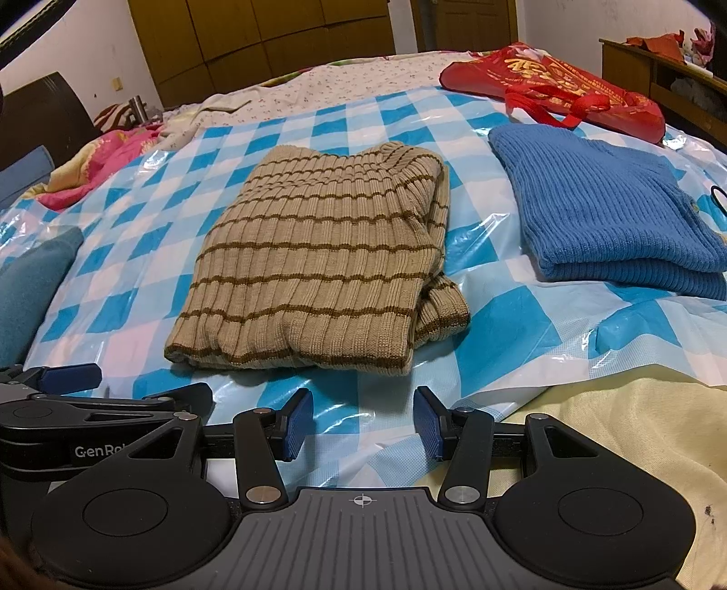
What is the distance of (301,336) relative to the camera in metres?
0.170

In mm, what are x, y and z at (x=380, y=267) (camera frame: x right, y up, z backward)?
(10, 25, -188)

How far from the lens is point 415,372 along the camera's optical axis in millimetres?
178

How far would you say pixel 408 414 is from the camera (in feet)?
0.545

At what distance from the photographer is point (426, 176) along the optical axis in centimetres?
22.6

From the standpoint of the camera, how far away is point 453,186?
29.2cm

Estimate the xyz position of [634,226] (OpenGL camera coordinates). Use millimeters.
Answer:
(178, 55, -163)

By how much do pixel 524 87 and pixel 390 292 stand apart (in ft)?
1.619

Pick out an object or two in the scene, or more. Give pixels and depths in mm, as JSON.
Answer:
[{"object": "red bag", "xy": [555, 86], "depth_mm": 413}, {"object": "folded tan striped sweater", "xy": [318, 254], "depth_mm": 203}, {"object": "folded blue knit sweater", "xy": [605, 213], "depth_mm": 185}]

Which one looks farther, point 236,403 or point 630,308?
point 236,403

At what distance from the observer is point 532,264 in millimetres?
211

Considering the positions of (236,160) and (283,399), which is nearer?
(283,399)

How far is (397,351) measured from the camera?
0.505 feet

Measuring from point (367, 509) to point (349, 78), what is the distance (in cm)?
100.4

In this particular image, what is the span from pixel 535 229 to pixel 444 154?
180 millimetres

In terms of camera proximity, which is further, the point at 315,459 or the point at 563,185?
the point at 563,185

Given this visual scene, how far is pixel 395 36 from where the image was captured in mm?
1913

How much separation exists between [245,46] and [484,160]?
89.08 inches
